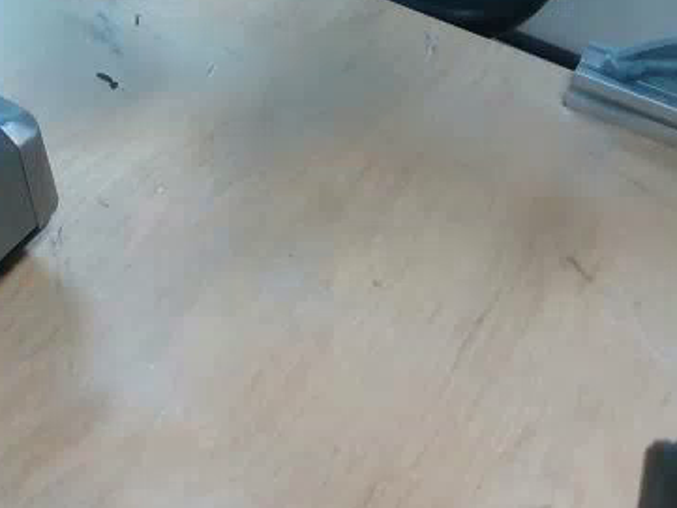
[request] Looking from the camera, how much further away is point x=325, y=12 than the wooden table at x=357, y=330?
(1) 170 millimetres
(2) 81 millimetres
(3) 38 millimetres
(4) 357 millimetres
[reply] (1) 170 millimetres
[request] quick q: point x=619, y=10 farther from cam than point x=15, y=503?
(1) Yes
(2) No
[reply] (1) Yes
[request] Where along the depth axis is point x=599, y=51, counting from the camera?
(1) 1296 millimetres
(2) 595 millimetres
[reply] (2) 595 millimetres
